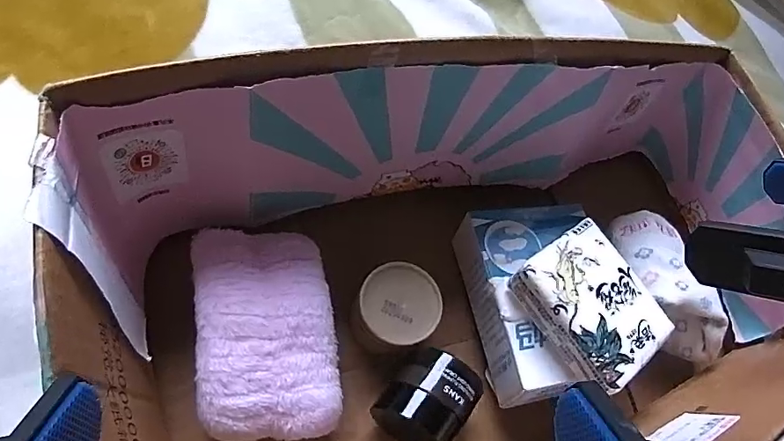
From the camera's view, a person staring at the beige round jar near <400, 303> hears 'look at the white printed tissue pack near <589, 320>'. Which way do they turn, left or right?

Right.

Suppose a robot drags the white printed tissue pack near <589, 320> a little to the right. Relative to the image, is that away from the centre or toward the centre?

Away from the centre.

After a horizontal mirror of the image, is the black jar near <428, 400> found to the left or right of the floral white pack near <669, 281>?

Right.

